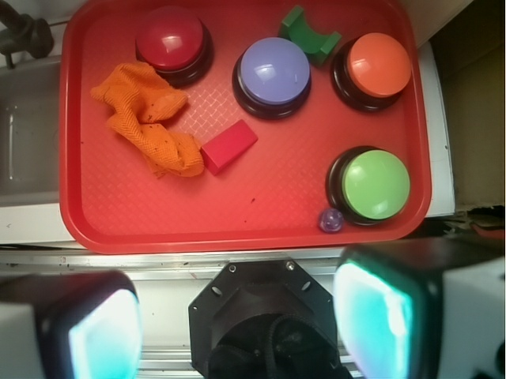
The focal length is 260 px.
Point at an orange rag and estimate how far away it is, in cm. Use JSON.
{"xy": [146, 118], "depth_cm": 26.3}
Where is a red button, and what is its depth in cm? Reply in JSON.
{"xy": [170, 40], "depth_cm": 25.4}
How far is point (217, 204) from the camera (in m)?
0.285
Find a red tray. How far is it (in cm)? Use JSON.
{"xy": [96, 221], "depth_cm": 28.1}
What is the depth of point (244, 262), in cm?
27.1
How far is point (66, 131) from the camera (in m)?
0.269
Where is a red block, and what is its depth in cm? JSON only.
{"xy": [228, 146], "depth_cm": 27.0}
